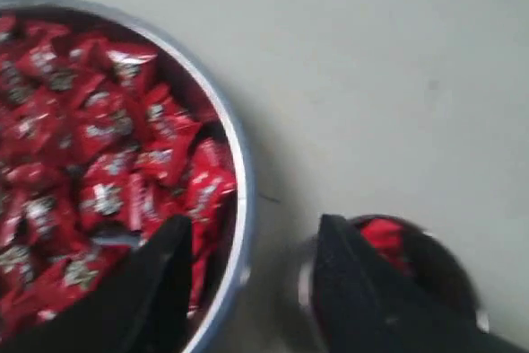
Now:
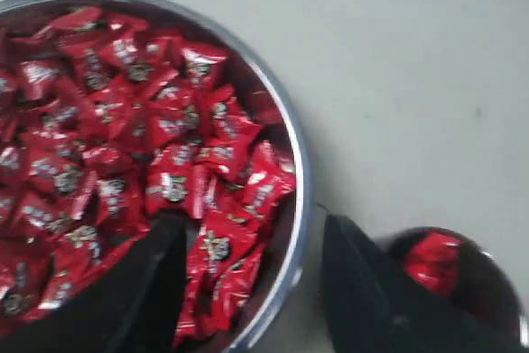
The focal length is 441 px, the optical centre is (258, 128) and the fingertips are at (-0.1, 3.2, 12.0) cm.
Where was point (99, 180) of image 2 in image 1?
[26, 201]
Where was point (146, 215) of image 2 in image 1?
[81, 231]
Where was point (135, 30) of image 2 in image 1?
[54, 36]
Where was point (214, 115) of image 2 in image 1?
[149, 118]
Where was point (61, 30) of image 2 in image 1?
out of view
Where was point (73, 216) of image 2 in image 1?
[2, 242]
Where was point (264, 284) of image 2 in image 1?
[212, 290]
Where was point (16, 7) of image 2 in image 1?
out of view
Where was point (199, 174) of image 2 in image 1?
[136, 182]
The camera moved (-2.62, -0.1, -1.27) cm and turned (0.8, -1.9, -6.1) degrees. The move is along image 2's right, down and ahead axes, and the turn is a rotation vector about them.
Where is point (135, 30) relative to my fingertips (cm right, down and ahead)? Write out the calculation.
In image 1: (54, 36)
Lens distortion: small
With the camera's turn undone = (54, 36) rotated by (-0.8, 1.9, 6.1) degrees = (82, 24)
Shift in x = 82 − 135 = -53 px
Pixels from centre = 82 − 258 = -176 px
Depth = (focal length × move right − pixels from centre × move ahead) ÷ shift = (441 × (-2.62) − (-176) × (-1.27)) ÷ (-53) = (-1155.42 − 223.52) ÷ (-53) = -1378.94 ÷ (-53) = 26.0 cm
Right of the camera = (x − centre x) × depth ÷ focal length = (135 − 258) × 26.0 ÷ 441 = -7.3 cm
Down from the camera = (y − centre y) × depth ÷ focal length = (30 − 128) × 26.0 ÷ 441 = -5.8 cm
From the fingertips = (right, down, depth) − fingertips = (-7.3, -5.8, 26.0) − (-0.1, 3.2, 12.0) = (-7.2, -9.0, 14.0) cm
Is that point where the fingertips would close? no
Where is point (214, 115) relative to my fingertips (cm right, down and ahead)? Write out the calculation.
In image 1: (149, 118)
Lens distortion: small
With the camera's turn undone = (149, 118) rotated by (-0.8, 1.9, 6.1) degrees = (166, 114)
Shift in x = 166 − 214 = -48 px
Pixels from centre = 166 − 258 = -92 px
Depth = (focal length × move right − pixels from centre × move ahead) ÷ shift = (441 × (-2.62) − (-92) × (-1.27)) ÷ (-48) = (-1155.42 − 116.84) ÷ (-48) = -1272.26 ÷ (-48) = 26.5 cm
Right of the camera = (x − centre x) × depth ÷ focal length = (214 − 258) × 26.5 ÷ 441 = -2.6 cm
Down from the camera = (y − centre y) × depth ÷ focal length = (115 − 128) × 26.5 ÷ 441 = -0.8 cm
From the fingertips = (right, down, depth) − fingertips = (-2.6, -0.8, 26.5) − (-0.1, 3.2, 12.0) = (-2.5, -4.0, 14.5) cm
Is that point where the fingertips would close? no
